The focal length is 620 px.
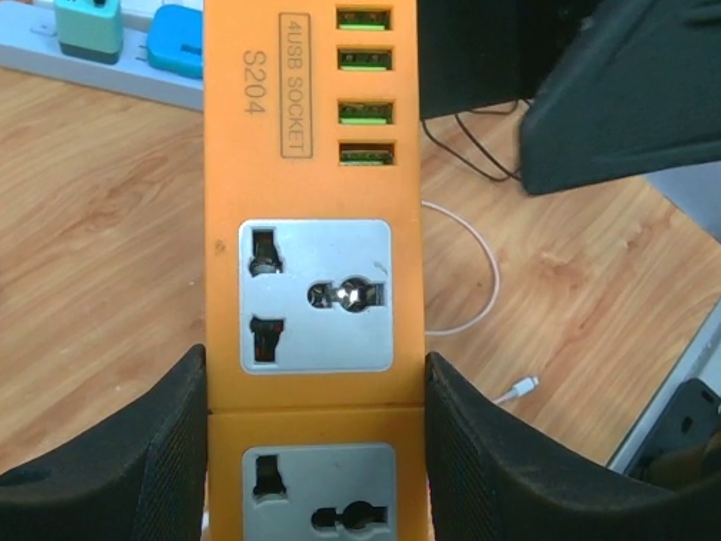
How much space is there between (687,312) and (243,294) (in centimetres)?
49.8

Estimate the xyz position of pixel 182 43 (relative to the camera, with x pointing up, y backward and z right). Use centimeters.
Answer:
(16.7, -45.2, -13.2)

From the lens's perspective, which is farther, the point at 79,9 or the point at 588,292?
the point at 588,292

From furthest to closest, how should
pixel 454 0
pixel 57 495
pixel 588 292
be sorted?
pixel 588 292, pixel 454 0, pixel 57 495

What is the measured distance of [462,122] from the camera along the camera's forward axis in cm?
55.7

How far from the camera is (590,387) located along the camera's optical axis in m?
0.464

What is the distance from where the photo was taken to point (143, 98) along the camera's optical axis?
0.471 m

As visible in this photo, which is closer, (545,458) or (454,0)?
(545,458)

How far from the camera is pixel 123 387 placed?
0.367 meters

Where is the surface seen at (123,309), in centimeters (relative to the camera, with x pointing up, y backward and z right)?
(-2.5, -39.0, -15.3)

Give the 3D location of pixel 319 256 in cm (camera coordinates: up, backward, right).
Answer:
(0.3, -13.4, -0.9)

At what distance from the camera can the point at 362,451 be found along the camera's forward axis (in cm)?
13.2

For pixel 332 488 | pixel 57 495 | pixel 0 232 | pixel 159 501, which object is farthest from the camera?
pixel 0 232

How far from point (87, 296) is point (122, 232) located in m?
0.053

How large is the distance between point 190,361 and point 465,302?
0.360 meters

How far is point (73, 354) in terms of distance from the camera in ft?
1.206

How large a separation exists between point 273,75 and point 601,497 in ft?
0.349

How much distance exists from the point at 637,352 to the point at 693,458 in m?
0.120

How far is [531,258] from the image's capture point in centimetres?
50.7

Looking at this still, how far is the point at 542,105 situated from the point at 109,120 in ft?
1.401

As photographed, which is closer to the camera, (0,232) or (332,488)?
(332,488)

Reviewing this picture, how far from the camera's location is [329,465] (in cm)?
13.1

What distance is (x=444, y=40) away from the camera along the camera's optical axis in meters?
0.189
